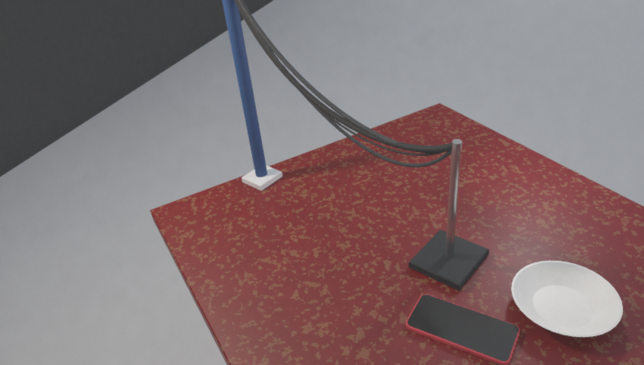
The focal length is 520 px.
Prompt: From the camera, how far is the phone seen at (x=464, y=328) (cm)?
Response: roughly 72.7 cm

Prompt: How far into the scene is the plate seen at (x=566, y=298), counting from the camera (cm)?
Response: roughly 76.1 cm

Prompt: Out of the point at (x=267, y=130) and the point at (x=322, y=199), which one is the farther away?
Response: the point at (x=267, y=130)

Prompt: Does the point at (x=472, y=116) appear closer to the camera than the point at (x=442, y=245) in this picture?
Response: no

